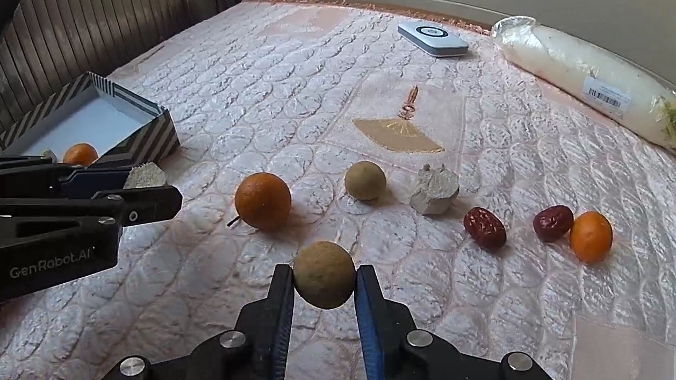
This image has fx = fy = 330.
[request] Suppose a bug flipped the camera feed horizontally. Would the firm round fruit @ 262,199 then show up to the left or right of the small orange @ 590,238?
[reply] Right
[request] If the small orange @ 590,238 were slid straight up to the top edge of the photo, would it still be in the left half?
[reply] No
